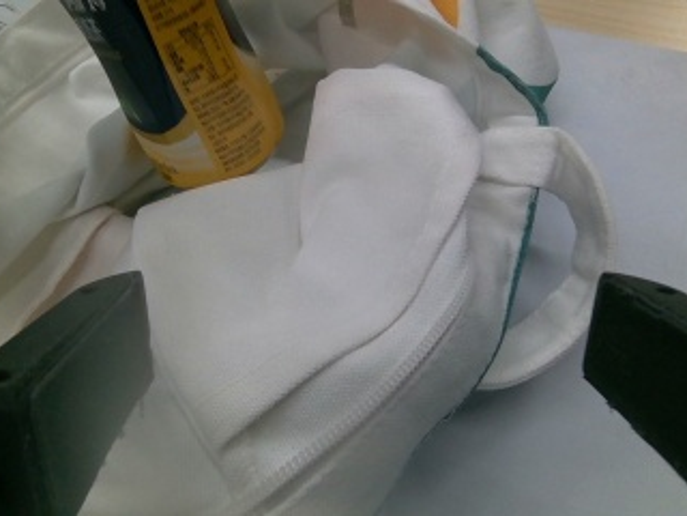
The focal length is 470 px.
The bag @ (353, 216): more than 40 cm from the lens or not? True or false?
False.
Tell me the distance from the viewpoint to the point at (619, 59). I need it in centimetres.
28
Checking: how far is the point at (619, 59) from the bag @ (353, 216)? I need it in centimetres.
23
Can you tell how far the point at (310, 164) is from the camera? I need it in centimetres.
19
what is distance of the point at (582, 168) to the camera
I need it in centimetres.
17
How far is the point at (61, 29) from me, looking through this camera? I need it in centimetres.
23
